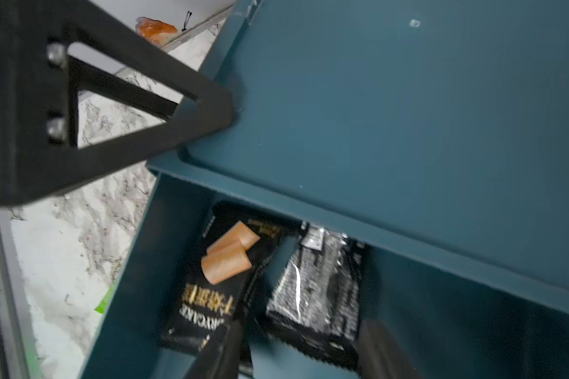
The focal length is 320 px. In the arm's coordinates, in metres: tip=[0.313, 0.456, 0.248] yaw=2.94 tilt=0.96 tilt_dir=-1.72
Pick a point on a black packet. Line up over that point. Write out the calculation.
Black packet: pixel (207, 303)
Where the gripper would land: (304, 346)
Error right in the image ≈ -0.048 m
Error up in the image ≈ 0.018 m
Image right, in the arm's axes = (cos(yaw), sin(yaw)) = (cos(2.94), sin(2.94)) = (-0.980, 0.200)
Image up, in the arm's axes = (-sin(yaw), cos(yaw)) = (-0.200, -0.980)
Move = error right * image right + error up * image up = -0.048 * (-0.980, 0.200) + 0.018 * (-0.200, -0.980) = (0.043, -0.027) m
Goal = tip + move = (0.313, 0.456) + (0.043, -0.027) = (0.356, 0.429) m
Distance to move = sqrt(0.043^2 + (-0.027)^2) = 0.051 m
Lined up to begin with (within 0.02 m)? 0.051 >= 0.02, so no
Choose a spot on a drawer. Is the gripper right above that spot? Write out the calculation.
Drawer: pixel (530, 375)
Where the gripper would land: (304, 346)
Error right in the image ≈ 0.102 m
Error up in the image ≈ -0.011 m
Image right, in the arm's axes = (cos(yaw), sin(yaw)) = (cos(2.94), sin(2.94)) = (-0.980, 0.200)
Image up, in the arm's axes = (-sin(yaw), cos(yaw)) = (-0.200, -0.980)
Move = error right * image right + error up * image up = 0.102 * (-0.980, 0.200) + (-0.011) * (-0.200, -0.980) = (-0.098, 0.031) m
Goal = tip + move = (0.313, 0.456) + (-0.098, 0.031) = (0.215, 0.487) m
Distance to move = sqrt((-0.098)^2 + 0.031^2) = 0.103 m
Lined up (within 0.02 m)? 0.103 >= 0.02, so no
